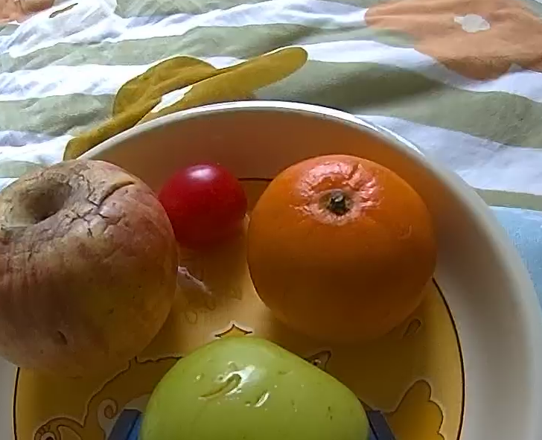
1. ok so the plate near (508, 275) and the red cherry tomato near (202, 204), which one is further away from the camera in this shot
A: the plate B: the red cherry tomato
B
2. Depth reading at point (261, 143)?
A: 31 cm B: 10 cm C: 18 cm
C
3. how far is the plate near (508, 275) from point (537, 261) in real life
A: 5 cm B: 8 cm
A
